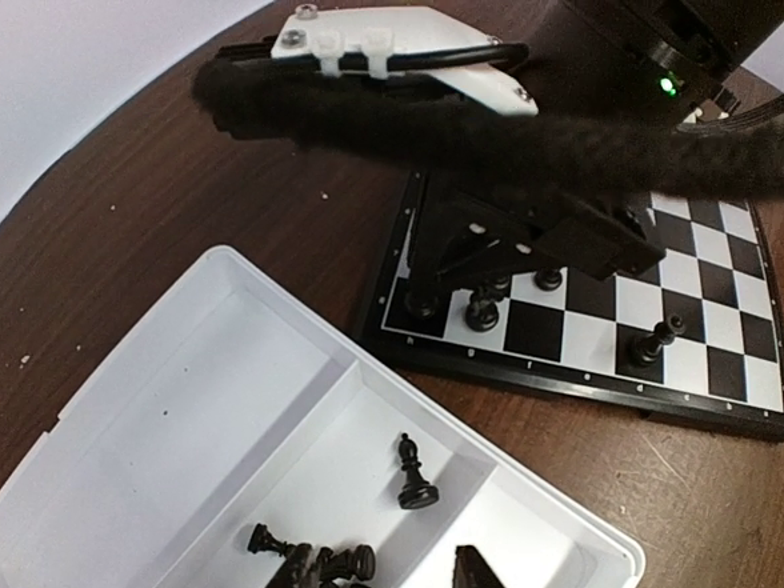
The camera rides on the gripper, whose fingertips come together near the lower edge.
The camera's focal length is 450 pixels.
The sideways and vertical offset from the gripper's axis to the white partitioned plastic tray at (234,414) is 8 centimeters left and 5 centimeters down.
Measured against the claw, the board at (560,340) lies right.
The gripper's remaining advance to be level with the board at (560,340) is 14 centimeters.
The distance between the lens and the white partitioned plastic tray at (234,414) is 23 centimeters.
